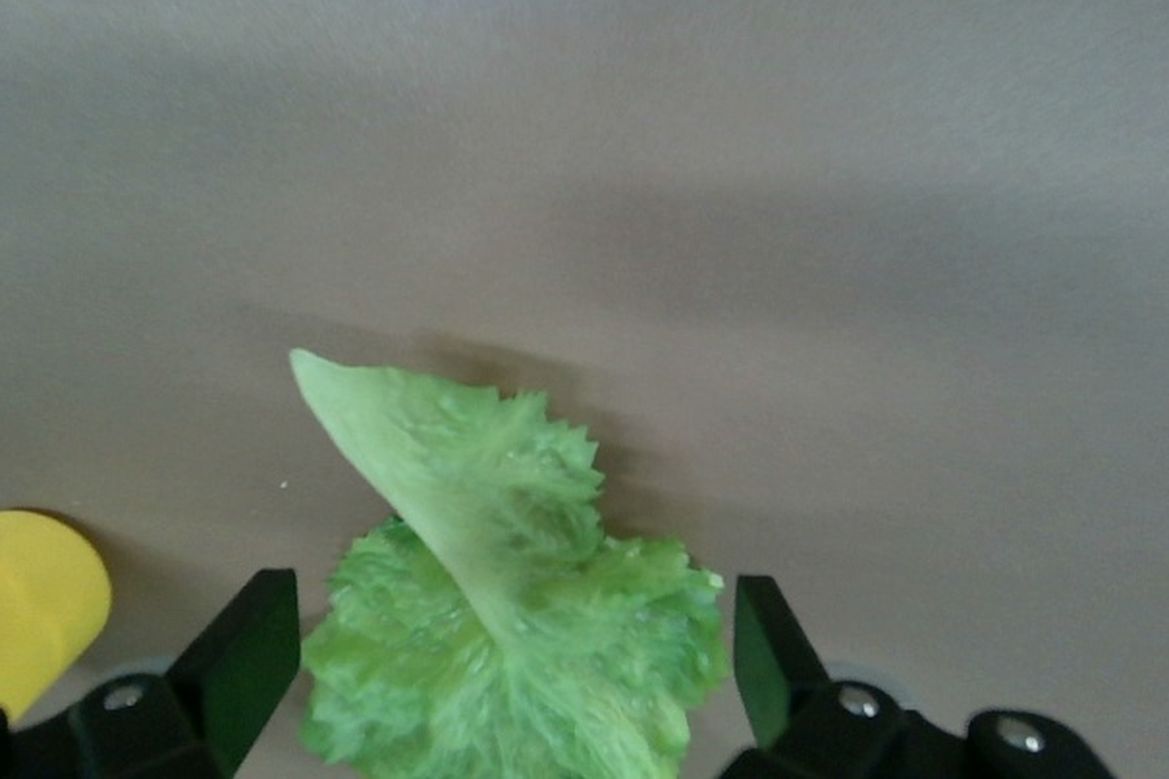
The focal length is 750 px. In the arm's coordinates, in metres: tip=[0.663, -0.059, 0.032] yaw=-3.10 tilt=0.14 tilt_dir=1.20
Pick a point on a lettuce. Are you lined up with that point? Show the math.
Lettuce: at (500, 639)
Spot straight below the gripper: (526, 570)
Gap right in the picture ≈ -0.007 m
Gap up in the picture ≈ -0.020 m
Picture right, in the arm's axes = (cos(yaw), sin(yaw)) = (cos(-3.10), sin(-3.10)) = (-0.999, -0.042)
Picture up, in the arm's axes = (-sin(yaw), cos(yaw)) = (0.042, -0.999)
Move = gap right × picture right + gap up × picture up = -0.007 × (-0.999, -0.042) + (-0.020) × (0.042, -0.999) = (0.006, 0.020) m
Goal = tip + move = (0.663, -0.059) + (0.006, 0.020) = (0.669, -0.039) m
Distance to move = √(0.006² + 0.020²) = 0.021 m
Lined up (within 0.02 m)? 0.021 ≥ 0.02, so no
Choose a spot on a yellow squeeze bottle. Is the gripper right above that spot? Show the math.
Yellow squeeze bottle: at (29, 581)
Spot straight below the gripper: (526, 570)
Gap right in the picture ≈ -0.126 m
Gap up in the picture ≈ -0.009 m
Picture right, in the arm's axes = (cos(yaw), sin(yaw)) = (cos(-3.10), sin(-3.10)) = (-0.999, -0.042)
Picture up, in the arm's axes = (-sin(yaw), cos(yaw)) = (0.042, -0.999)
Move = gap right × picture right + gap up × picture up = -0.126 × (-0.999, -0.042) + (-0.009) × (0.042, -0.999) = (0.125, 0.014) m
Goal = tip + move = (0.663, -0.059) + (0.125, 0.014) = (0.788, -0.045) m
Distance to move = √(0.125² + 0.014²) = 0.126 m
Lined up (within 0.02 m)? 0.126 ≥ 0.02, so no
